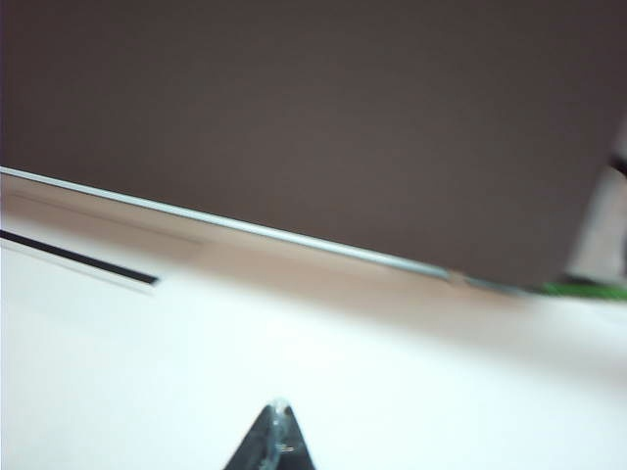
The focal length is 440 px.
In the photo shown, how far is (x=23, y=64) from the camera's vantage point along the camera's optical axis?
0.593 metres

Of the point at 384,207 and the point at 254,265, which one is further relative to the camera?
the point at 254,265

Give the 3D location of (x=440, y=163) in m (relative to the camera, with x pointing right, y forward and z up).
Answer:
(0.119, 0.436, 0.069)

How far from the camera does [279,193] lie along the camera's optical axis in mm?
535

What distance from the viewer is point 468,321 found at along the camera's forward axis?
0.462 metres

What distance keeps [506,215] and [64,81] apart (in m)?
0.563

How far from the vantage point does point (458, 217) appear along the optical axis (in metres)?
0.460

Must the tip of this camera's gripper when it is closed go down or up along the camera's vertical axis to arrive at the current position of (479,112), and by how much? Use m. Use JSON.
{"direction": "up", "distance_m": 0.145}

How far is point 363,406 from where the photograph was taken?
377 mm

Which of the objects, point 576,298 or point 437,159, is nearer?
point 437,159

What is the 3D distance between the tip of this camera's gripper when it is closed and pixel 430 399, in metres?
0.323

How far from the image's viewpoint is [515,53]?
1.190 ft

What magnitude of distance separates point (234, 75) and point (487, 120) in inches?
10.27

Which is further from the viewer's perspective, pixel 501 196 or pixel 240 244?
pixel 240 244

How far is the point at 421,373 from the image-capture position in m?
0.406

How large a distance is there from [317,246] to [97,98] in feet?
1.115

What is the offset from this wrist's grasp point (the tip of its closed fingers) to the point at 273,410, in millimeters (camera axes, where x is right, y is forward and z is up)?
(-29, 279, -112)

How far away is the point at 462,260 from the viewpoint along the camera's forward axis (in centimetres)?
48.7

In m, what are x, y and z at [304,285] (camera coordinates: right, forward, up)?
(-0.017, 0.515, -0.060)

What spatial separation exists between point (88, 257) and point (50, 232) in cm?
9.6

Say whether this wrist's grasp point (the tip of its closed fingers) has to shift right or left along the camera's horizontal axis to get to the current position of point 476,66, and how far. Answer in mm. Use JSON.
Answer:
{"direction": "right", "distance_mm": 142}

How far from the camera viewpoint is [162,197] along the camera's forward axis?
624 millimetres

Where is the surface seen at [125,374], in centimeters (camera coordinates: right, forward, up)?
(-17.6, 40.9, -12.9)

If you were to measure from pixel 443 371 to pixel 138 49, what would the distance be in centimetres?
47.2

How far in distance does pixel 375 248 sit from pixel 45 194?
543 millimetres

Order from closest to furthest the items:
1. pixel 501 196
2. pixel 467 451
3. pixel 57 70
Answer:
pixel 467 451 → pixel 501 196 → pixel 57 70

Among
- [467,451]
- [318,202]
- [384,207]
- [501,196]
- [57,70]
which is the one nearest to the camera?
[467,451]
